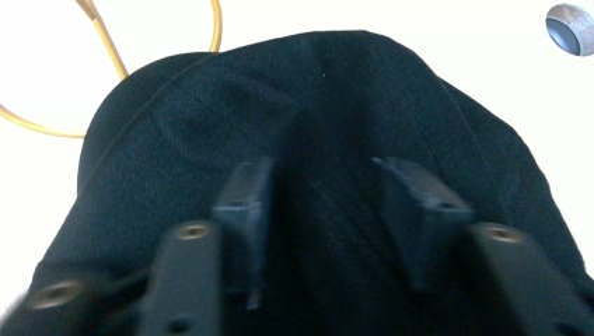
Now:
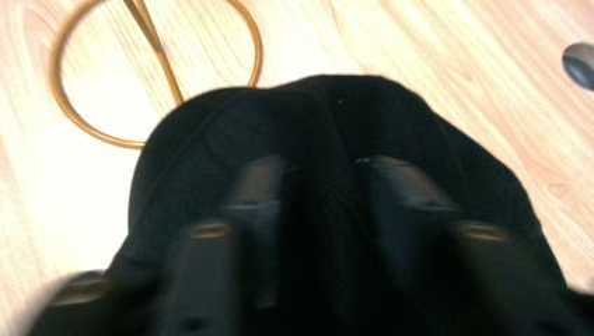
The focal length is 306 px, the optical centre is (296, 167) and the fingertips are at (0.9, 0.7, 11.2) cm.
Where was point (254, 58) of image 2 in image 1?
[213, 20]
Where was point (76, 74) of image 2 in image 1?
out of view
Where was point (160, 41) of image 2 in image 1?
[95, 5]
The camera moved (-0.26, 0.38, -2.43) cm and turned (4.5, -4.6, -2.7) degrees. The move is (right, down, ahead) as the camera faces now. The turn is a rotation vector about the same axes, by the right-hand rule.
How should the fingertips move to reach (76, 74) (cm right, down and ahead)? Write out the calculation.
Match in image 1: out of view, so can't triangulate
Depth: about 22.8 cm
Right of the camera: about -16.6 cm
Down from the camera: about -7.0 cm
Offset = (right, down, depth) - fingertips = (-16.6, -7.0, 22.8) - (0.9, 0.7, 11.2) = (-17.5, -7.7, 11.6) cm
Between the fingers? no
